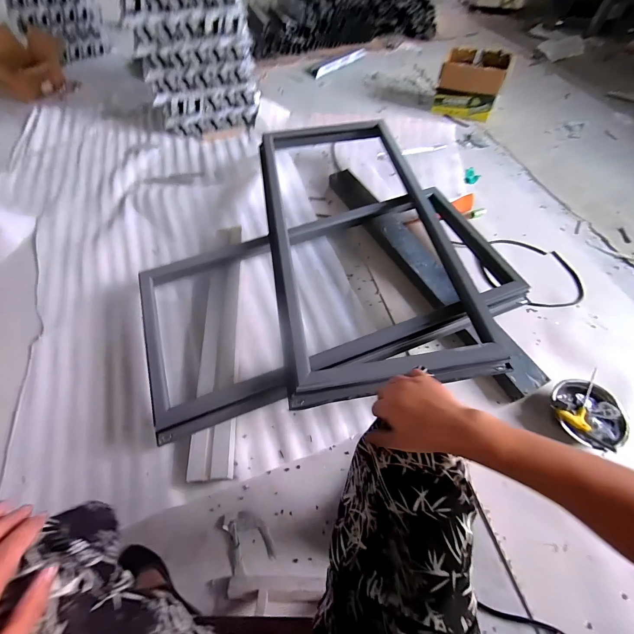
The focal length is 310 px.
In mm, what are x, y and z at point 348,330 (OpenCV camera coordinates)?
(104, 44, 1015)

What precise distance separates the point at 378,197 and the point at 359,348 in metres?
0.795

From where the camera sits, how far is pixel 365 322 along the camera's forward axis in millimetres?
1050

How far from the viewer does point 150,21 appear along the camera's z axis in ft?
4.232

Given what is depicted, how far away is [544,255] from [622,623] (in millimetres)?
1082

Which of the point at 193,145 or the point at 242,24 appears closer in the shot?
the point at 242,24

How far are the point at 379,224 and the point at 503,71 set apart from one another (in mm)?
1207

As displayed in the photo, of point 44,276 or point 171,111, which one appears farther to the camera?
point 171,111

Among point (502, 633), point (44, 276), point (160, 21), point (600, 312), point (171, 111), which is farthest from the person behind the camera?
point (171, 111)

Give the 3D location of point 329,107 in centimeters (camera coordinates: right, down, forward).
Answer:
(7.3, -123.8, 180.6)

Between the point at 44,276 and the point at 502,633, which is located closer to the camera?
the point at 502,633

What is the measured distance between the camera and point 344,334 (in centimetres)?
100.4

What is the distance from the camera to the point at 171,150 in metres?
1.590

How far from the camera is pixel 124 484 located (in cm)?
78.6

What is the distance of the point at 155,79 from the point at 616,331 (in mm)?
2178

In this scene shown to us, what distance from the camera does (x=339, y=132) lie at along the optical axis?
4.454 ft

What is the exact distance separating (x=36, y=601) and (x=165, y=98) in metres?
1.921

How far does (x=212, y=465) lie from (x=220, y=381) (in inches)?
8.44

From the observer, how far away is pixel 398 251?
3.861ft

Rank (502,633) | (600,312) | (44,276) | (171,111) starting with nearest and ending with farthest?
(502,633) → (600,312) → (44,276) → (171,111)

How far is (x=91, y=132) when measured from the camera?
5.533 feet

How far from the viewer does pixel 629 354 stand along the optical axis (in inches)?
37.45

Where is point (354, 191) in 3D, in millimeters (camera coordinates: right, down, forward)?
(162, -548, 1337)
